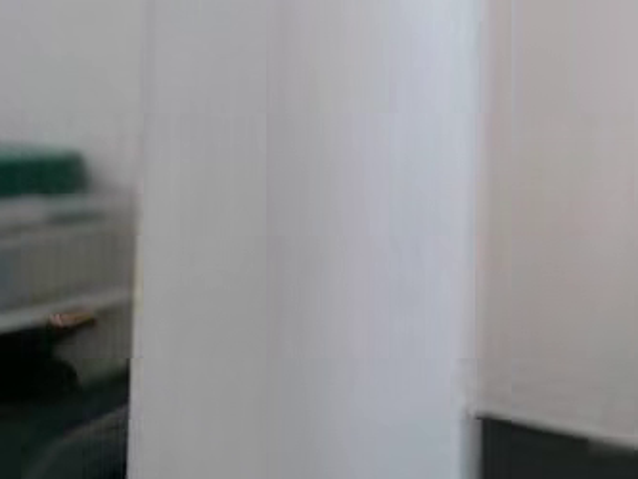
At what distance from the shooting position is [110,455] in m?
0.070

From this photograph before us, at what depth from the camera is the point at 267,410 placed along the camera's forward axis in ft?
0.199

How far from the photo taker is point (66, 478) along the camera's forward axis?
2.66 inches

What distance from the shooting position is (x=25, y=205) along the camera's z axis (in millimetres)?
833

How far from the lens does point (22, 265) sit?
2.741 feet

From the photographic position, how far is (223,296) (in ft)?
0.210

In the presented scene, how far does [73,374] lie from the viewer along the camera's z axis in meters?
0.920

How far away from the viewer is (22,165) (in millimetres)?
837

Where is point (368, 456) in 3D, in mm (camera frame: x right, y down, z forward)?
(4, 17, 59)

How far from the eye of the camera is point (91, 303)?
88.5 centimetres
